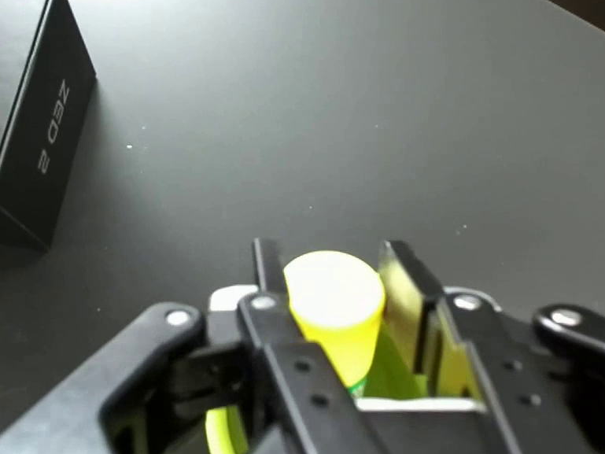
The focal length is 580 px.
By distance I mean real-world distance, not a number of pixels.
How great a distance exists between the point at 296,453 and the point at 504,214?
0.833ft

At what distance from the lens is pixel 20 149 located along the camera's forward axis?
21.9 centimetres

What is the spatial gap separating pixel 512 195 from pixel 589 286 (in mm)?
56

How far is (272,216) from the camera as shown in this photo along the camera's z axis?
0.962ft

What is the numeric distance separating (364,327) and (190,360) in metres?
0.057

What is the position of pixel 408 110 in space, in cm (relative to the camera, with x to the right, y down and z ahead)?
(5.6, -6.3, 31.9)

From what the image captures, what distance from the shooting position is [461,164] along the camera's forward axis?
1.032ft

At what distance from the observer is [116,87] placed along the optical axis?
0.301 m

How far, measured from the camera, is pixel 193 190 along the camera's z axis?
29.1 cm

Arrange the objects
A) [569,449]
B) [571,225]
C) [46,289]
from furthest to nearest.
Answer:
[571,225] > [46,289] > [569,449]

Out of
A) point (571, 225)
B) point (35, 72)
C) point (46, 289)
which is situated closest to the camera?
point (35, 72)

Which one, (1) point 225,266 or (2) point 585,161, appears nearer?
(1) point 225,266

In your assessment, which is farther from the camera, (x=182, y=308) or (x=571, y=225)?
(x=571, y=225)

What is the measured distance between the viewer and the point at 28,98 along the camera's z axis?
0.218 metres

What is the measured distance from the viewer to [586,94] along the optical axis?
33.5 centimetres

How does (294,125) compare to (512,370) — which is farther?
(294,125)

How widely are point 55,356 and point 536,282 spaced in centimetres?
23.6

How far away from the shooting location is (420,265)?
0.156 m

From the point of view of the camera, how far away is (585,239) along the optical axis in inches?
12.25

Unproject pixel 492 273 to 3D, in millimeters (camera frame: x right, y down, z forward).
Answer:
(93, 23, 300)

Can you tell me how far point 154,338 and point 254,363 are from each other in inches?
0.80

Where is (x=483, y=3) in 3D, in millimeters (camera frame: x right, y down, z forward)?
(102, -128, 344)

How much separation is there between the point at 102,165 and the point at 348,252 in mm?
134
